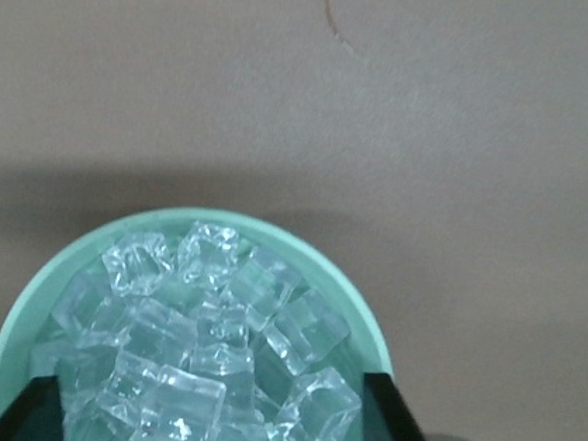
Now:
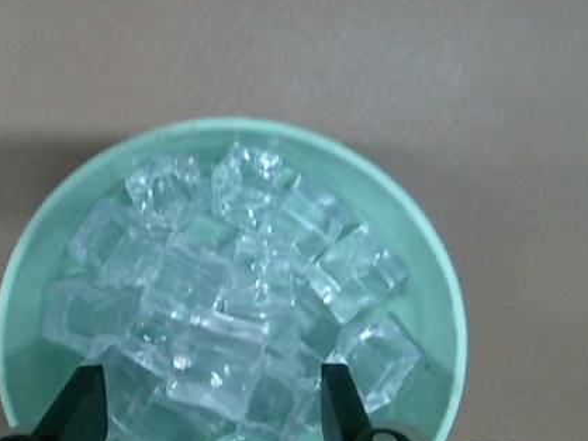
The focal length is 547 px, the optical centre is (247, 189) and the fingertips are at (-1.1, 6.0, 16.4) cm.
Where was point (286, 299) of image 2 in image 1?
[242, 357]
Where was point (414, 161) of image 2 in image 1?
[360, 226]
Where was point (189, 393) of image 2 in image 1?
out of view
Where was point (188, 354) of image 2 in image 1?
[156, 410]
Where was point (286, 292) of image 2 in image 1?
[242, 350]
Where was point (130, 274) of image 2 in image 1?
[107, 335]
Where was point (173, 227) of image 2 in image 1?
[145, 293]
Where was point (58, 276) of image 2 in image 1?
[44, 338]
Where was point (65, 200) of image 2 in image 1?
[51, 274]
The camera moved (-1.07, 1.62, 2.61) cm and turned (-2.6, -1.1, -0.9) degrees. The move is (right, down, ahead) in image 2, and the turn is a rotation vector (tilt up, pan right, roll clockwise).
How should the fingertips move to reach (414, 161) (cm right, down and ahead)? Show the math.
Match in image 1: (360, 226)
Lens distortion: small
Without the rotation = (360, 226) rotated by (2.6, 1.1, 0.9) degrees = (370, 203)
Disparity in x = 370 - 414 = -44 px
Pixels from centre = 370 - 247 = 123 px
Depth = (focal length * move right - pixels from centre * move ahead) / disparity = (547 * (-1.07) - 123 * 2.61) / (-44) = (-585.29 - 321.03) / (-44) = -906.32 / (-44) = 20.6 cm
Right of the camera = (x - centre x) * depth / focal length = (414 - 247) * 20.6 / 547 = 6.3 cm
Down from the camera = (y - centre y) * depth / focal length = (161 - 189) * 20.6 / 547 = -1.1 cm
Offset = (right, down, depth) - fingertips = (6.3, -1.1, 20.6) - (-1.1, 6.0, 16.4) = (7.4, -7.1, 4.2) cm
Between the fingers? no
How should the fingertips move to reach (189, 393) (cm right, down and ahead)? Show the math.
Match in image 1: out of view, so can't triangulate
Depth: about 17.9 cm
Right of the camera = (x - centre x) * depth / focal length = (189 - 247) * 17.9 / 547 = -1.9 cm
Down from the camera = (y - centre y) * depth / focal length = (393 - 189) * 17.9 / 547 = 6.7 cm
Offset = (right, down, depth) - fingertips = (-1.9, 6.7, 17.9) - (-1.1, 6.0, 16.4) = (-0.8, 0.7, 1.5) cm
Between the fingers? maybe
